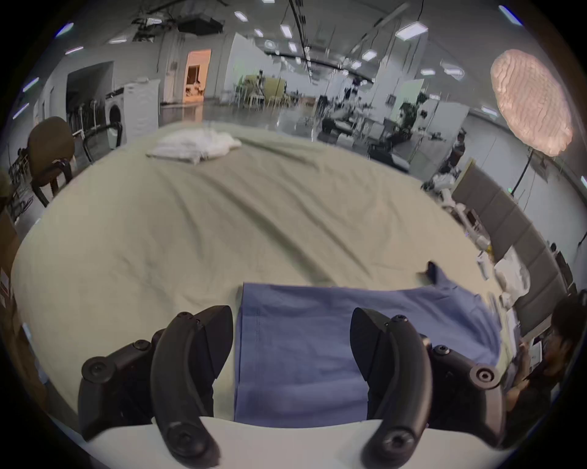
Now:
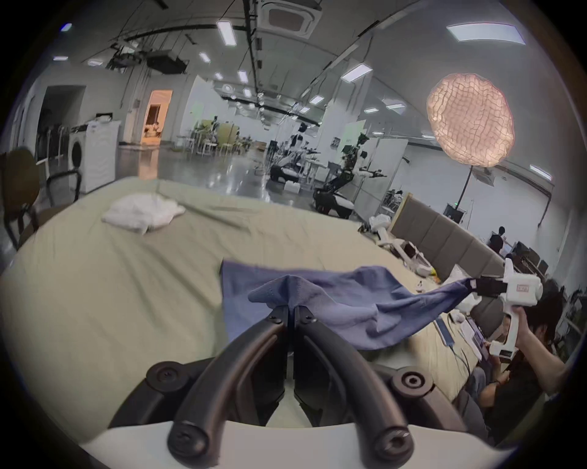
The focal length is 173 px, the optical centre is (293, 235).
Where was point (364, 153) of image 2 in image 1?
[424, 112]
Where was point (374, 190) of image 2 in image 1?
[431, 155]
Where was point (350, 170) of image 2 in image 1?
[409, 129]
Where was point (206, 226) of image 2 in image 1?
[267, 157]
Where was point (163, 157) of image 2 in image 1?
[208, 111]
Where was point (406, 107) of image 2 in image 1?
[464, 75]
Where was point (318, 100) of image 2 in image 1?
[371, 56]
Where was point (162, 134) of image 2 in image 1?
[205, 92]
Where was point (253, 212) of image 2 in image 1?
[316, 151]
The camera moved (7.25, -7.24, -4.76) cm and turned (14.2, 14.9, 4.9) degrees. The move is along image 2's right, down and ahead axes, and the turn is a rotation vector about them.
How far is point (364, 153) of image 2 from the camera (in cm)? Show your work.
Same point in image 1: (424, 112)
Lens distortion: too large to triangulate
Depth ≈ 237.3 cm
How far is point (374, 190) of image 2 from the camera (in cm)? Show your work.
Same point in image 1: (431, 155)
Lens distortion: too large to triangulate
Depth ≈ 304.4 cm
